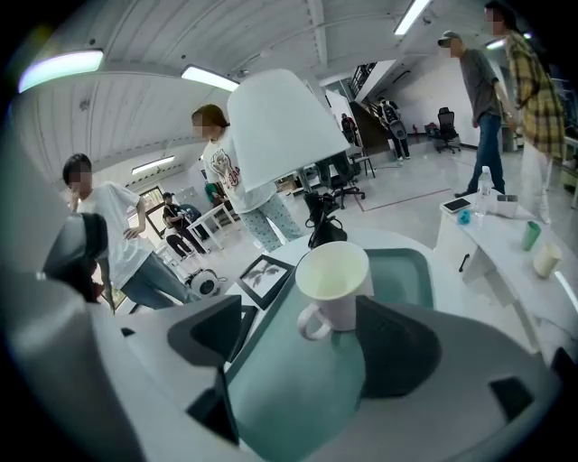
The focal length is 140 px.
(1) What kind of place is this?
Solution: A large indoor workspace or lab
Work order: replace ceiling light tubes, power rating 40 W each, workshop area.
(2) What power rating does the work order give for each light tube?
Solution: The work order gives a power rating of 40 W for each tube.
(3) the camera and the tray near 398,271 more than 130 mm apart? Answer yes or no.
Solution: Yes
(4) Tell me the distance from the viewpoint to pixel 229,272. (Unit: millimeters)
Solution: 1775 mm
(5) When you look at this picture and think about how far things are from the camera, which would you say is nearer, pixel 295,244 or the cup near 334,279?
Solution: The cup near 334,279
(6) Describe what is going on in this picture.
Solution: A gripper's camera looks across a round white table with a green tray, a pale mug, a lamp with a white shade and a framed picture on it. Several people are standing around a large, bright room with white walls. Another white table on the right holds a bottle and a few small items.
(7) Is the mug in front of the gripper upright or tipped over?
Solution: The mug is upright.
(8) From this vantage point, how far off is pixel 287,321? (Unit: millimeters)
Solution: 200 mm
